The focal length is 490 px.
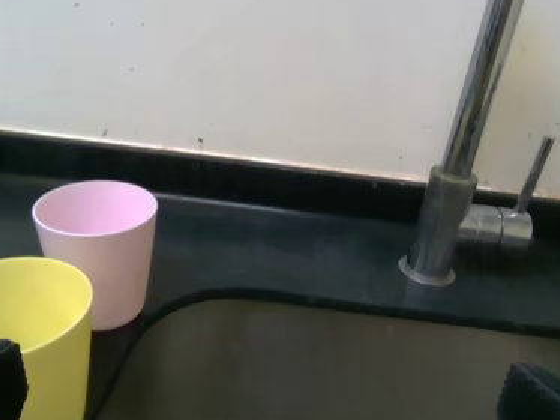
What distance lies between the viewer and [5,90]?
0.519 m

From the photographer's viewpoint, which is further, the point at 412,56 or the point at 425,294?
the point at 412,56

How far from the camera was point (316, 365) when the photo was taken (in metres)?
0.423

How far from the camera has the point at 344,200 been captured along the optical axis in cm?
53.7

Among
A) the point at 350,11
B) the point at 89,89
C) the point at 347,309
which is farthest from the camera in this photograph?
the point at 89,89

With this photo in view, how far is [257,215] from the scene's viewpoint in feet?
1.731

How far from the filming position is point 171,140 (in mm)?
535

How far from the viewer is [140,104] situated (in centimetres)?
52.0

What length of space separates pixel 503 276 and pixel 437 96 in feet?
0.619

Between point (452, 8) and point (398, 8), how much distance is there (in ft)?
0.167

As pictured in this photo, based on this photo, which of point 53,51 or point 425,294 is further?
point 53,51

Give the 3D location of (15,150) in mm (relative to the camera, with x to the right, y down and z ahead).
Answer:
(-293, -66, 532)

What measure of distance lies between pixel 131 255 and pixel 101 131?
0.856 feet

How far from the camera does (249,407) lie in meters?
0.423

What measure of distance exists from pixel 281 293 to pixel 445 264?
0.152m

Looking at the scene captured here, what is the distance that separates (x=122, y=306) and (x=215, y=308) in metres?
0.084

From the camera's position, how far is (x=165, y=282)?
39.8 centimetres

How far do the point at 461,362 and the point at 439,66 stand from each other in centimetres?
28.1

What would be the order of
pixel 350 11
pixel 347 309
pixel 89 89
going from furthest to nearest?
pixel 89 89 → pixel 350 11 → pixel 347 309

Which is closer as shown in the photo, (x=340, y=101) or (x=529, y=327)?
(x=529, y=327)

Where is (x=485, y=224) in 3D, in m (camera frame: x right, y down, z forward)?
(0.175, 0.012, 0.424)

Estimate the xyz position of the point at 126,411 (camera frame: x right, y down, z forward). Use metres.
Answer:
(-0.100, 0.132, 0.317)

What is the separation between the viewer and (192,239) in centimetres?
46.6
